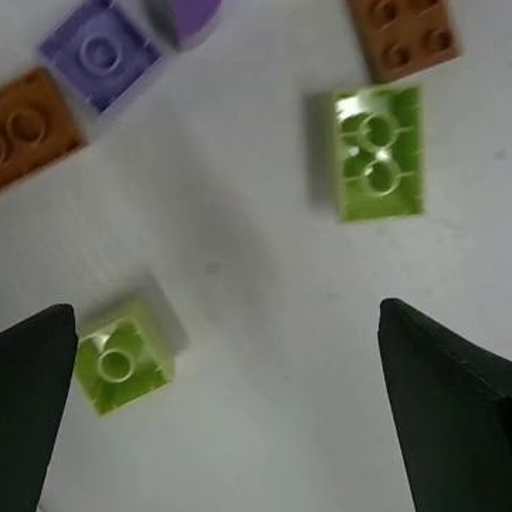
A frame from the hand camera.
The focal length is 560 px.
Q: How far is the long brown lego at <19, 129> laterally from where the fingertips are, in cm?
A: 7.6 cm left
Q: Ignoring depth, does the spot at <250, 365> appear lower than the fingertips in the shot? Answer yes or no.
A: yes
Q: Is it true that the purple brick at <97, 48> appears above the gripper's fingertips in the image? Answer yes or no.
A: yes
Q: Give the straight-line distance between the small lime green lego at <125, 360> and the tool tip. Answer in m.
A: 0.080 m
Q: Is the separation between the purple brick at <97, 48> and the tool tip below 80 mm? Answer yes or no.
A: no
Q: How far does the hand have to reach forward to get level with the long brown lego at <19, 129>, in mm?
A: 78 mm
